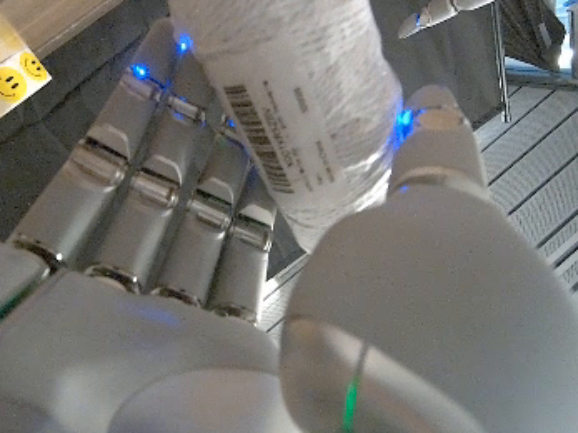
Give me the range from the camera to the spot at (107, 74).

I'd estimate 73.5 centimeters.

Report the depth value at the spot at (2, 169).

Estimated at 70.9 centimeters.

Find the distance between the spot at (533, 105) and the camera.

Somewhere near 237.5 centimeters.

